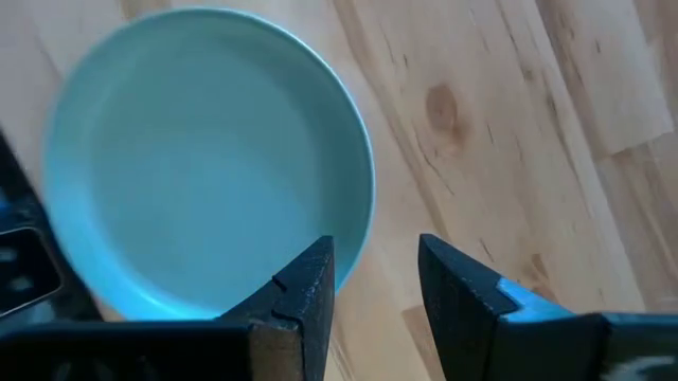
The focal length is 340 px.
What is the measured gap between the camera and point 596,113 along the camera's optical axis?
186mm

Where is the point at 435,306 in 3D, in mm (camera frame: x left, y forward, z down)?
(-23, 88, 30)

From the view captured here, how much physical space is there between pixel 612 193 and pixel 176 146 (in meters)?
0.25

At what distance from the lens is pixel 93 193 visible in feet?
0.69

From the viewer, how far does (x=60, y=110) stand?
192mm

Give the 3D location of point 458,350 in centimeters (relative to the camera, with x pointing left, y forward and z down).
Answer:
(-2.5, 7.6, 3.6)

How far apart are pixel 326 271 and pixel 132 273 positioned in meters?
0.19

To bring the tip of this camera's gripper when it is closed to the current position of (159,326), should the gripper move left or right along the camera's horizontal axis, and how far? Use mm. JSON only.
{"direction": "left", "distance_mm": 30}

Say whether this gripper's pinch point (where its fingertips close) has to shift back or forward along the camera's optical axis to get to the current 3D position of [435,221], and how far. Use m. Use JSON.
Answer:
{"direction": "forward", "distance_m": 0.092}

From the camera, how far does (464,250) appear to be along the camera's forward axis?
20.2cm

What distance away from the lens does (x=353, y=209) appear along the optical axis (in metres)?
0.19

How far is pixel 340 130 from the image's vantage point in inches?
7.38

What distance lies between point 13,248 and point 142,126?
0.10m

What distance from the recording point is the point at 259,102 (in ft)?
0.64

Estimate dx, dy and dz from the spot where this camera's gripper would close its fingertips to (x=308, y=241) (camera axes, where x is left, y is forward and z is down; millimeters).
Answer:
(33, 98, 12)

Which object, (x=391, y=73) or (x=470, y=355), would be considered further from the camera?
(x=391, y=73)

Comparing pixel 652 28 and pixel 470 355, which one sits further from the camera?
pixel 652 28

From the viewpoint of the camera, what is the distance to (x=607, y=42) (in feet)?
0.59

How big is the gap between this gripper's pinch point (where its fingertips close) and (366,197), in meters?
0.08

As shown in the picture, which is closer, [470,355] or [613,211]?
[470,355]

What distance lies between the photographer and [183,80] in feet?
0.64

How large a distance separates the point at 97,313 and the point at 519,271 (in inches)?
10.67

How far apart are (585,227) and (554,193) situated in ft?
0.09

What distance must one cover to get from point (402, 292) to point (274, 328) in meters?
0.18

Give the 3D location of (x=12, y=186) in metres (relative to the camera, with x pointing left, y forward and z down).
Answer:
(0.210, 0.214, -0.002)
